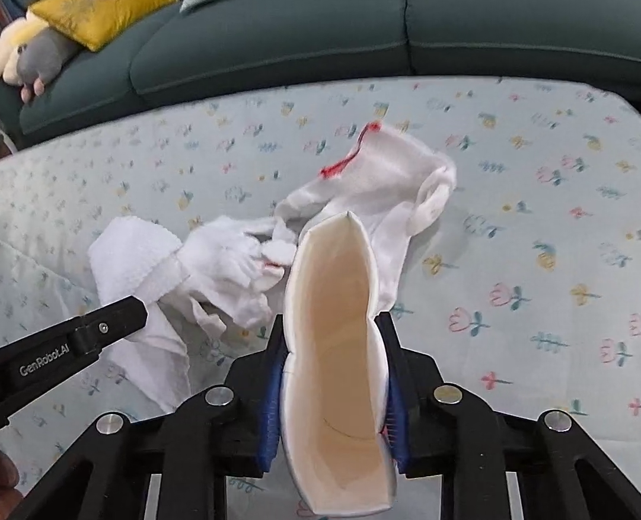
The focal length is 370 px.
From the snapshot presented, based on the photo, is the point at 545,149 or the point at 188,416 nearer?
the point at 188,416

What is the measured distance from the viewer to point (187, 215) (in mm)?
299

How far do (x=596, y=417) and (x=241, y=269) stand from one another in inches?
8.83

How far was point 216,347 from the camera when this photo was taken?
227mm

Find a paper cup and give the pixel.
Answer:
(338, 359)

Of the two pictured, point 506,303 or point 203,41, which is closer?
point 506,303

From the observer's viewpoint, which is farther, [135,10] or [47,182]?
[135,10]

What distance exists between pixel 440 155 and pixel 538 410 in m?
0.165

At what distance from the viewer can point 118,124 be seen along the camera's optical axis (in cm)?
43.7

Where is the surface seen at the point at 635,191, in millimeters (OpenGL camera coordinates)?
(240, 48, -201)

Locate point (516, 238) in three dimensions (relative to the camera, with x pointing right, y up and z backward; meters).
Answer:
(0.126, 0.012, -0.213)

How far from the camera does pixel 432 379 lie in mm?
84

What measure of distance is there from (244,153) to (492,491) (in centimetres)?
32.5

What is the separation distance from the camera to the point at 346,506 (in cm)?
7.9

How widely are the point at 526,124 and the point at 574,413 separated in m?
0.229

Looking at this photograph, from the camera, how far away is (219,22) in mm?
684

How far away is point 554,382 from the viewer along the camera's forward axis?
0.538ft

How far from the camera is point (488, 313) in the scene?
0.641 ft
